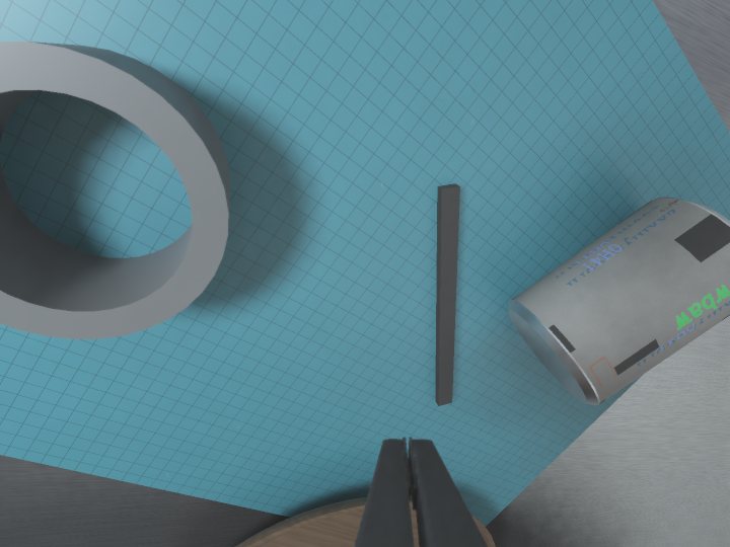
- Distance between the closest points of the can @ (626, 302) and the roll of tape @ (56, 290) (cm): 16 centimetres
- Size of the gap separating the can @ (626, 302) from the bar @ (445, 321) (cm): 3 centimetres
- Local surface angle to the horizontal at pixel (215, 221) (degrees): 0 degrees
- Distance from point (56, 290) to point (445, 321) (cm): 20 centimetres
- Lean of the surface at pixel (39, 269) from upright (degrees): 0 degrees
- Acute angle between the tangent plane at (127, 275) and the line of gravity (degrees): 0 degrees
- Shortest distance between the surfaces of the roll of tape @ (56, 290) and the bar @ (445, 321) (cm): 10 centimetres
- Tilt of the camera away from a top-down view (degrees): 31 degrees
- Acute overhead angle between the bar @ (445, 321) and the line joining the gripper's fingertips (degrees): 86 degrees
